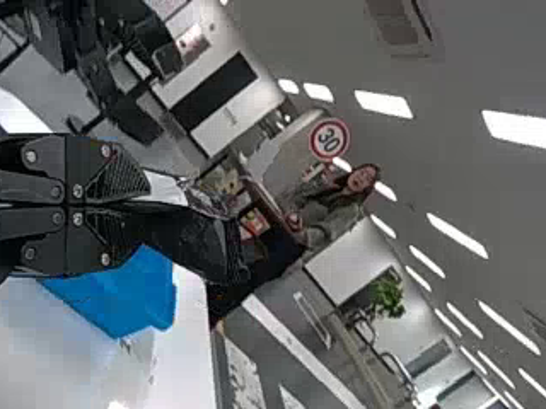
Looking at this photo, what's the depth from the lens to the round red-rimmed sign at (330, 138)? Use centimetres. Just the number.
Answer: 409.4
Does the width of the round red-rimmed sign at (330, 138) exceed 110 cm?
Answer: No
